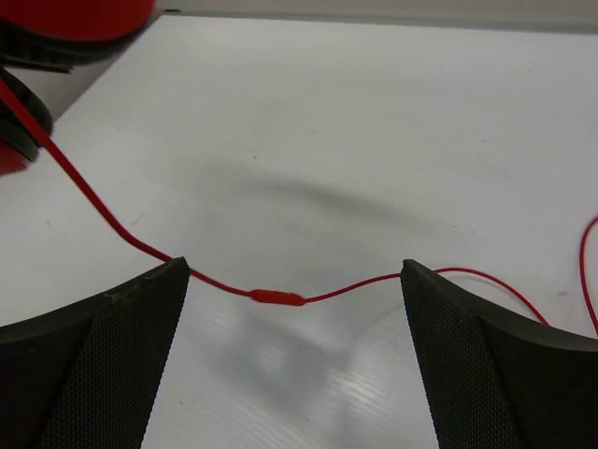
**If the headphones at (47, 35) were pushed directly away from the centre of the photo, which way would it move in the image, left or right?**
Left

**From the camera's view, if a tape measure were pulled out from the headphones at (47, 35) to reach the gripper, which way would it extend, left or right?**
Right

